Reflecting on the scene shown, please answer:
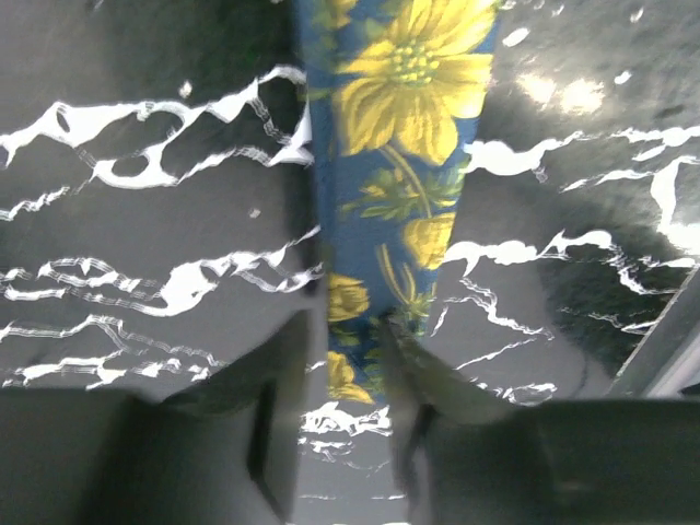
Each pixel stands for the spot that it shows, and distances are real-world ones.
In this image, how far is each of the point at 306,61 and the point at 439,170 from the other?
0.040m

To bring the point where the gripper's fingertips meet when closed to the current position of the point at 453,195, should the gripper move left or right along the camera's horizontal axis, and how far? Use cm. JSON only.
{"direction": "right", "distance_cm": 2.8}

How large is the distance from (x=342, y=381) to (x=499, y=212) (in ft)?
0.273

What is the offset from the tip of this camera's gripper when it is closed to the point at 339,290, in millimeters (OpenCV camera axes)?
(-2, -12, -18)

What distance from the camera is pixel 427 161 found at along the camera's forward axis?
104 mm

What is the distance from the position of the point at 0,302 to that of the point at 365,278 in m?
0.143

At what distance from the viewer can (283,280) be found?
0.151m

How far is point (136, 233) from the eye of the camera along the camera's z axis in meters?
0.140

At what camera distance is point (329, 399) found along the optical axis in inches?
7.63

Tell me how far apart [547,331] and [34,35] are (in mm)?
183

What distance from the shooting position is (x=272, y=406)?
0.288 ft

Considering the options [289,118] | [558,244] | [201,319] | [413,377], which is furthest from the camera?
[201,319]

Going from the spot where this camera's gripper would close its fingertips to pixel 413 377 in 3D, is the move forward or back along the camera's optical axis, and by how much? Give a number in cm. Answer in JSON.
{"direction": "back", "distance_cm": 5.6}

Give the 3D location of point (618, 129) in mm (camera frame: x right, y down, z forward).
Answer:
(72, -37, 114)

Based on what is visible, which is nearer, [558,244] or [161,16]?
[161,16]

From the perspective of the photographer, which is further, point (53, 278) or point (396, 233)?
point (53, 278)

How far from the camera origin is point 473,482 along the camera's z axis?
0.058 m

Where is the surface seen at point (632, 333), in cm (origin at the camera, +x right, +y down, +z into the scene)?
(10.8, 2.5, 16.2)

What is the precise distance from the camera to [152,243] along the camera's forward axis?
0.142m

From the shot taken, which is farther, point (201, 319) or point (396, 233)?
point (201, 319)

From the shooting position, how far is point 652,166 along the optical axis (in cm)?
12.0

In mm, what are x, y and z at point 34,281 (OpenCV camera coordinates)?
(-116, 6, 155)

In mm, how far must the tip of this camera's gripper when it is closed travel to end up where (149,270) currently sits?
72

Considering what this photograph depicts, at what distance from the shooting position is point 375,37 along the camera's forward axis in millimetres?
88

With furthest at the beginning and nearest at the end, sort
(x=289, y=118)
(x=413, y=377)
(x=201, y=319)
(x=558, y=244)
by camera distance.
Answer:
(x=201, y=319) → (x=558, y=244) → (x=289, y=118) → (x=413, y=377)

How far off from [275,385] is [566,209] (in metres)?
0.100

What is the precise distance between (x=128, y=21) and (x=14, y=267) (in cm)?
10.2
